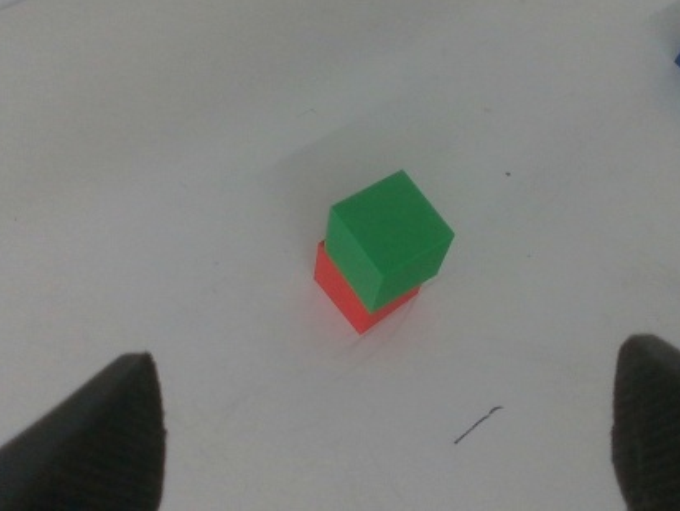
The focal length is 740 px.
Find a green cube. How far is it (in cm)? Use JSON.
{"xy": [389, 236], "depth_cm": 41.4}
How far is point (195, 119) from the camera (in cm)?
58.7
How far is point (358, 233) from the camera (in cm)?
41.2
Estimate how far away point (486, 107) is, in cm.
61.4
